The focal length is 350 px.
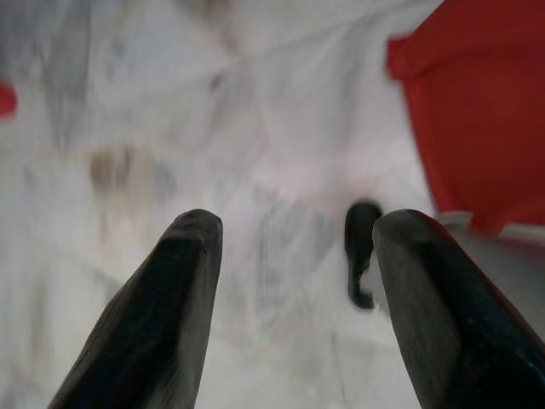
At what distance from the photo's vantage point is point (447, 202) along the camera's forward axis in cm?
57.4

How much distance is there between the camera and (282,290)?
2.154 ft

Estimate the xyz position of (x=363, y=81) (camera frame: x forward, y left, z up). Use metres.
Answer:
(0.608, -0.158, 0.217)

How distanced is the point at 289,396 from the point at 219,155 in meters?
0.488

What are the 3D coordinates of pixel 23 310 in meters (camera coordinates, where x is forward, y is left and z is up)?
(0.832, 0.607, -0.258)

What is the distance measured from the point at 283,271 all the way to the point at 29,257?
623mm

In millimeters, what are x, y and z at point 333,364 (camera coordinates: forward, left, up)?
(648, -112, -302)

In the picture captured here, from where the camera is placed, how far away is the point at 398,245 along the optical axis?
8.5 centimetres

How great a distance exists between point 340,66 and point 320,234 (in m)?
0.306

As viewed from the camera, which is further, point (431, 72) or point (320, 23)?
point (320, 23)

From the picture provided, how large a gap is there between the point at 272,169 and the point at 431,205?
28.9 centimetres

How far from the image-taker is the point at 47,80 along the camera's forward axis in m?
0.776

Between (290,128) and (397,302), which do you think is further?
(290,128)

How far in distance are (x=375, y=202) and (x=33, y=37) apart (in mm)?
846

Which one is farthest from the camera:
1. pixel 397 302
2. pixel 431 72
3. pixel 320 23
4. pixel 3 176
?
pixel 3 176

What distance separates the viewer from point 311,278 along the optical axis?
2.117 ft

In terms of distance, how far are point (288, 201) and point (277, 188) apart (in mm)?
32

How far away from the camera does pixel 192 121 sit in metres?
0.669

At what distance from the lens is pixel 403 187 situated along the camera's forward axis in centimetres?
60.6

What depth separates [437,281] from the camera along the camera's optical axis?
0.218 feet

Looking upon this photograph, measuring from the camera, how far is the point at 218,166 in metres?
0.664

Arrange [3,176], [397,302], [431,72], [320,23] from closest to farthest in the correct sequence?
[397,302] → [431,72] → [320,23] → [3,176]

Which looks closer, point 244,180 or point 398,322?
point 398,322
